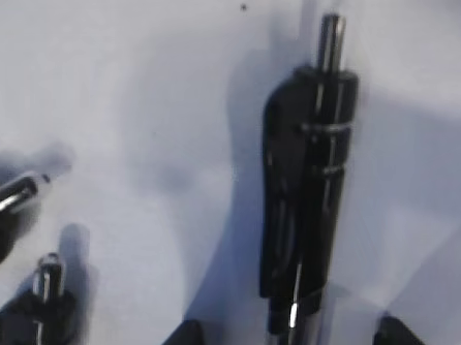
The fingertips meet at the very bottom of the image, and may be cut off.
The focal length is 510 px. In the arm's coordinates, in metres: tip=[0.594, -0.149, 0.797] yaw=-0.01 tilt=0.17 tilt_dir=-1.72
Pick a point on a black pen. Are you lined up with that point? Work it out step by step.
Black pen: at (307, 118)
Going straight down, the gripper lands at: (285, 334)
Offset right in the image ≈ 0.003 m
Offset up in the image ≈ 0.057 m
Image right, in the arm's axes = (cos(yaw), sin(yaw)) = (cos(-0.01), sin(-0.01)) = (1.000, -0.010)
Image up, in the arm's axes = (-sin(yaw), cos(yaw)) = (0.010, 1.000)
Move = offset right · image right + offset up · image up = 0.003 · (1.000, -0.010) + 0.057 · (0.010, 1.000) = (0.004, 0.057) m
New position = tip + move = (0.594, -0.149) + (0.004, 0.057) = (0.598, -0.092) m
Distance to move = √(0.004² + 0.057²) = 0.057 m
Lined up (within 0.02 m)? 0.057 ≥ 0.02, so no
